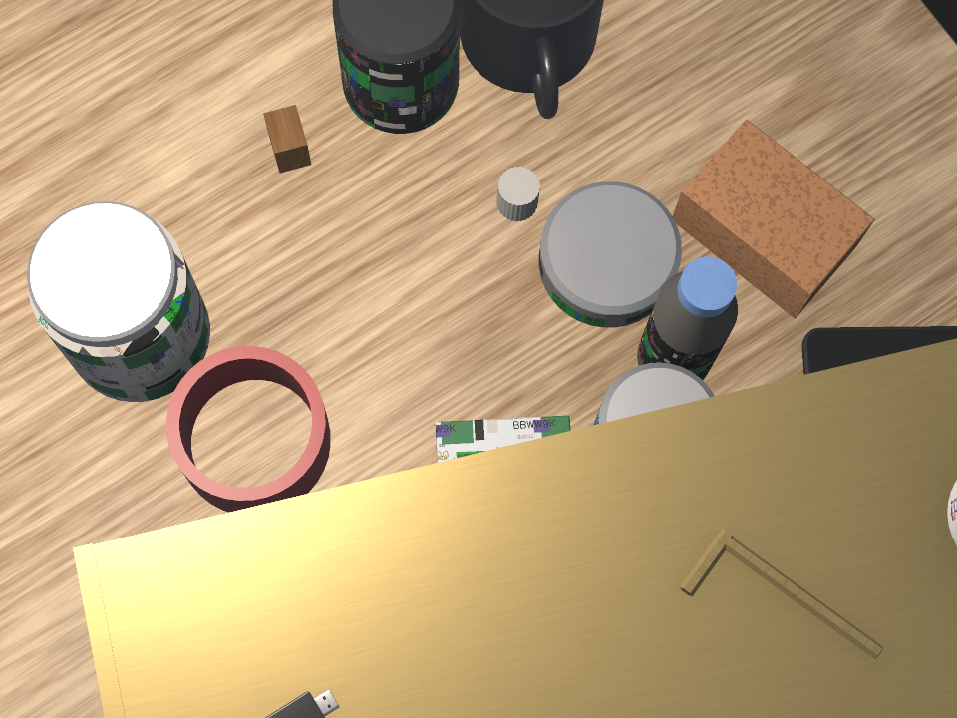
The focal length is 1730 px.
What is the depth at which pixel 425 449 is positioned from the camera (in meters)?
1.037

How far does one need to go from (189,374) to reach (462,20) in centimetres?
28.1

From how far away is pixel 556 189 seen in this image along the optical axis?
1083 millimetres

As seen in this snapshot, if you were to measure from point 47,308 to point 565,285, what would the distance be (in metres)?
0.302

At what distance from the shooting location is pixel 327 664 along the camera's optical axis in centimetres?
67.8

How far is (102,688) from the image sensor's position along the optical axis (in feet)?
2.211

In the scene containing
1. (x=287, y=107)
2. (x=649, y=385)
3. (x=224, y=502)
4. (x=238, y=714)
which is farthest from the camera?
(x=287, y=107)

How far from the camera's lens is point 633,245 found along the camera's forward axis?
1037mm

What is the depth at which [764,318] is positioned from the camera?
1063mm

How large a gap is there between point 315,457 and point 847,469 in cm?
37.3

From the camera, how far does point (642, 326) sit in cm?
106.0

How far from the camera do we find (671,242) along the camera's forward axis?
1038 mm

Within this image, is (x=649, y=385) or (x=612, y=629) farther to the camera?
(x=649, y=385)

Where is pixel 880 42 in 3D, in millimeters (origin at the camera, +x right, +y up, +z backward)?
(260, 204, -1115)

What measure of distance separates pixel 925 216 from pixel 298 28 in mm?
416

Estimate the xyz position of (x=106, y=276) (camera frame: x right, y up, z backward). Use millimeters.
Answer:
(-201, 44, -931)

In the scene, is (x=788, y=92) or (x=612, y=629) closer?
(x=612, y=629)
